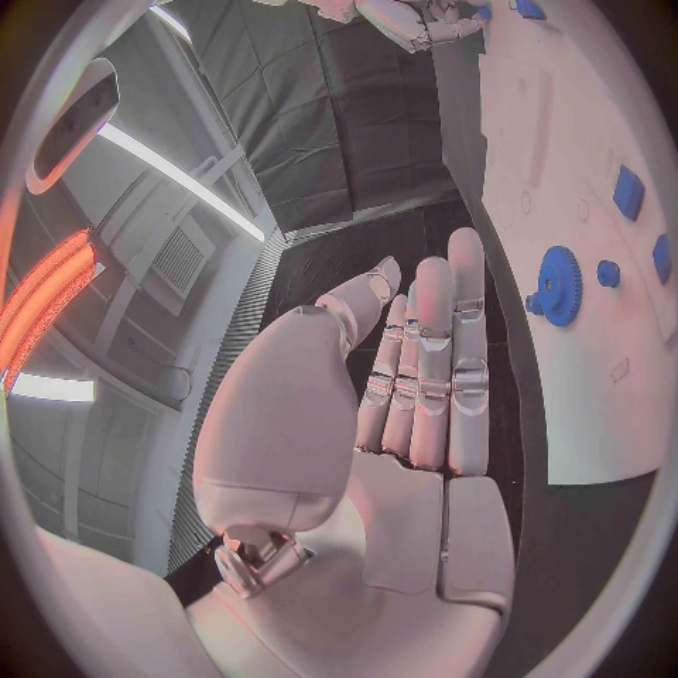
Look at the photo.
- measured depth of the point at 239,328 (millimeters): 1247
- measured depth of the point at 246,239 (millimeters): 1982
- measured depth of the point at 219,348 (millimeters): 1271
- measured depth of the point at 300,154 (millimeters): 953
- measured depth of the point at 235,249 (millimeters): 1983
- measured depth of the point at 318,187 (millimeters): 1087
